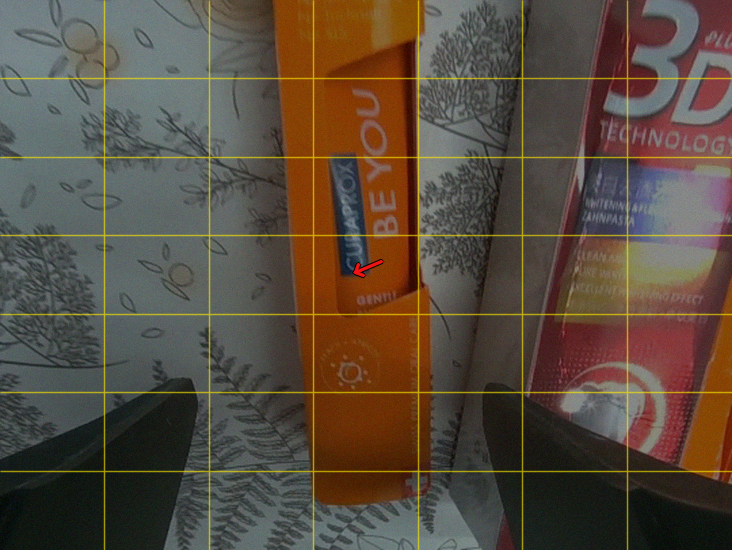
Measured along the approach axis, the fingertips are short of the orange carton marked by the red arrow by 23 mm.
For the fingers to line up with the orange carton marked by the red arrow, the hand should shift 5 mm right.
